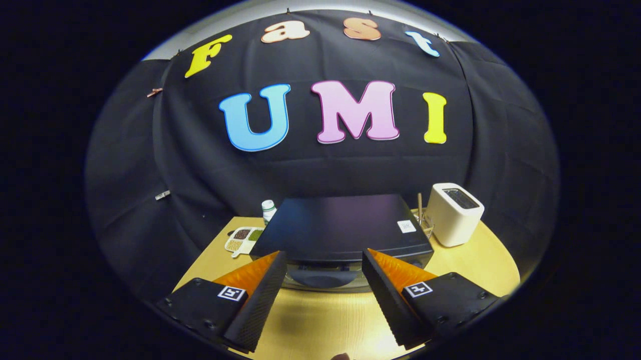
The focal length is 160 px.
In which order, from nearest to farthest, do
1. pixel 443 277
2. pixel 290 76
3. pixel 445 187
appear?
pixel 443 277
pixel 445 187
pixel 290 76

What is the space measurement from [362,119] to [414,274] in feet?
2.378

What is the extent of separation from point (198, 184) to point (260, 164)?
1.311ft

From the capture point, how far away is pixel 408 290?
64 mm

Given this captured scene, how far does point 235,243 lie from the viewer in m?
0.486

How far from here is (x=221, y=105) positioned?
1.953 feet

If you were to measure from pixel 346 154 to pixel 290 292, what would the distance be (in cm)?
65.6

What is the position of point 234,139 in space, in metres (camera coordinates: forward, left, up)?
(0.681, 0.440, 0.261)

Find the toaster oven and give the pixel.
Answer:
(345, 230)

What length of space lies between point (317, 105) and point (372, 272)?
2.376ft

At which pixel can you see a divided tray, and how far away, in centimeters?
(244,238), 50.8 centimeters

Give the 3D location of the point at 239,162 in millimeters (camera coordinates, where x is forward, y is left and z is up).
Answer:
(739, 430, 138)

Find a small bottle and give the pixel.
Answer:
[269, 209]

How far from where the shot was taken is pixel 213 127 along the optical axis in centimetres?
64.1

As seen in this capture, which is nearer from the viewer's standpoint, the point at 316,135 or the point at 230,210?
the point at 316,135

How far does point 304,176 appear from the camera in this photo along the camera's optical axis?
779mm

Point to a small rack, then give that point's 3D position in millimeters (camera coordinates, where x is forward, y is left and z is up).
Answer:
[424,220], at (503, -357, -139)

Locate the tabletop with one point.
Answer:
(320, 320)

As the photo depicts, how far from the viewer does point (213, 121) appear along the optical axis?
2.053 feet

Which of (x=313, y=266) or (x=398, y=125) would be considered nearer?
(x=313, y=266)

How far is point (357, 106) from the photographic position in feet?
2.111

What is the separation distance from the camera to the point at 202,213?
0.733m
